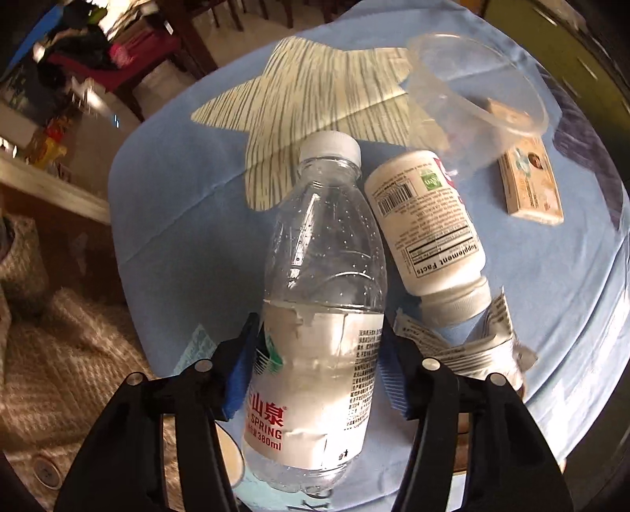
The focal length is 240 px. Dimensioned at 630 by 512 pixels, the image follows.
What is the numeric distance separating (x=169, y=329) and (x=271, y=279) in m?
0.113

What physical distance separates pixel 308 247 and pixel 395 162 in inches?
2.38

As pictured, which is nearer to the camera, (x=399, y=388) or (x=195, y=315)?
(x=399, y=388)

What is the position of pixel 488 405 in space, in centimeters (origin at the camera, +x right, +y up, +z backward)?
(5.6, -4.6, -5.2)

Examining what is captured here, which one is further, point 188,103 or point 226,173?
point 188,103

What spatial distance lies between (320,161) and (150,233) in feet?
0.494

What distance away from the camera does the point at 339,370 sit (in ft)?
0.271

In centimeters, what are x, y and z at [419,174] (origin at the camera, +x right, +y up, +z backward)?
(5.0, 4.0, -10.2)

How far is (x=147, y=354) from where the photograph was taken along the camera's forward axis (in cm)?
15.1

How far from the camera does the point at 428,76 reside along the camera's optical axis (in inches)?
6.37

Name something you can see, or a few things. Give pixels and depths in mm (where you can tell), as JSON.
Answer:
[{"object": "clear water bottle", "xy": [323, 275]}, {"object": "small flat carton", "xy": [531, 189]}, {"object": "tipped clear plastic cup", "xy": [472, 91]}, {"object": "white supplement bottle", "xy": [428, 224], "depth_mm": 102}, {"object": "crumpled silver wrapper", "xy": [472, 347], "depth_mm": 88}]

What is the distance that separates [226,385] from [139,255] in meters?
0.158

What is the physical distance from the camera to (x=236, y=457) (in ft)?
0.429

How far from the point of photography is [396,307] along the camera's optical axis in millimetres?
137

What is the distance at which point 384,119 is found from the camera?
159mm

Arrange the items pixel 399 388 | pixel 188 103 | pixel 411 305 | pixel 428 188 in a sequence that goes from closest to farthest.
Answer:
pixel 399 388, pixel 428 188, pixel 411 305, pixel 188 103

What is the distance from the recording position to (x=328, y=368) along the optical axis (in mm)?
82

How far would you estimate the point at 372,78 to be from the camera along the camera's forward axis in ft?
0.548
